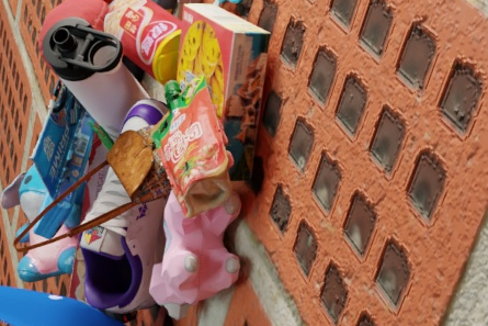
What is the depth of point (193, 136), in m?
0.911
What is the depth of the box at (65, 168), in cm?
135.8
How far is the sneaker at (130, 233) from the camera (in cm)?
110.0
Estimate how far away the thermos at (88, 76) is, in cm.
113.2
